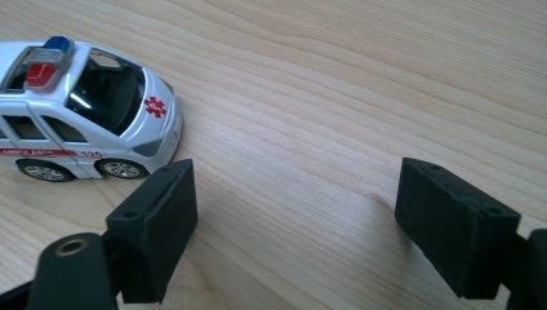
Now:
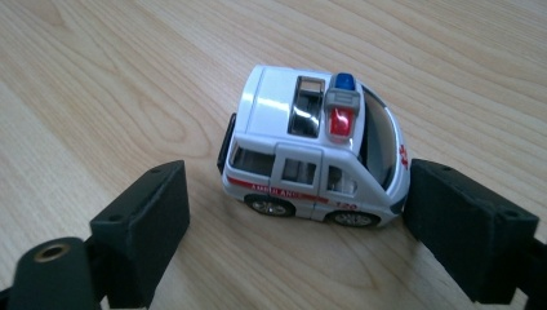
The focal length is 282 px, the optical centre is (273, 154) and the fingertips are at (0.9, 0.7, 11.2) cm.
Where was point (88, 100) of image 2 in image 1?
out of view
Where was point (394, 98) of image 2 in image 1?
[178, 66]
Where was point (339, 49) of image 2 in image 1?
[139, 32]
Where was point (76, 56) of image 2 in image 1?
out of view
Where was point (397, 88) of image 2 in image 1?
[185, 57]
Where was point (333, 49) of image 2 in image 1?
[133, 32]
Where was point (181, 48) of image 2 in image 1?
out of view
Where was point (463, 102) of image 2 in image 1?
[241, 61]
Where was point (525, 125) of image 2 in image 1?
[290, 73]
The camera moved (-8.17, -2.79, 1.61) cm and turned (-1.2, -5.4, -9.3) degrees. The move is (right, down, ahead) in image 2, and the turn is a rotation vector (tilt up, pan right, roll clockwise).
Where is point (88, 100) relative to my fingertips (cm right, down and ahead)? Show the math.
Match in image 1: out of view, so can't triangulate
Depth ≈ 12.7 cm
Right of the camera = (x − centre x) × depth ÷ focal length = (88 − 273) × 12.7 ÷ 282 = -8.3 cm
Down from the camera = (y − centre y) × depth ÷ focal length = (100 − 154) × 12.7 ÷ 282 = -2.4 cm
Offset = (right, down, depth) − fingertips = (-8.3, -2.4, 12.7) − (0.9, 0.7, 11.2) = (-9.2, -3.1, 1.5) cm
Would closing now pinch that exact spot? no
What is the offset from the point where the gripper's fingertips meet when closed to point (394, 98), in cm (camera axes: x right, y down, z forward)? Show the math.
Match in image 1: (178, 66)
Lens distortion: small
With the camera's turn undone = (178, 66) rotated by (1.2, 5.4, 9.3) degrees = (222, 50)
Parallax in x = 222 − 394 = -172 px
Pixels from centre = 222 − 273 = -51 px
Depth = (focal length × move right − pixels from centre × move ahead) ÷ parallax = (282 × (-8.17) − (-51) × 1.61) ÷ (-172) = (-2303.94 − (-82.11)) ÷ (-172) = -2221.83 ÷ (-172) = 12.9 cm
Right of the camera = (x − centre x) × depth ÷ focal length = (394 − 273) × 12.9 ÷ 282 = 5.5 cm
Down from the camera = (y − centre y) × depth ÷ focal length = (98 − 154) × 12.9 ÷ 282 = -2.6 cm
Offset = (right, down, depth) − fingertips = (5.5, -2.6, 12.9) − (0.9, 0.7, 11.2) = (4.6, -3.3, 1.7) cm
Would closing now pinch that exact spot? no
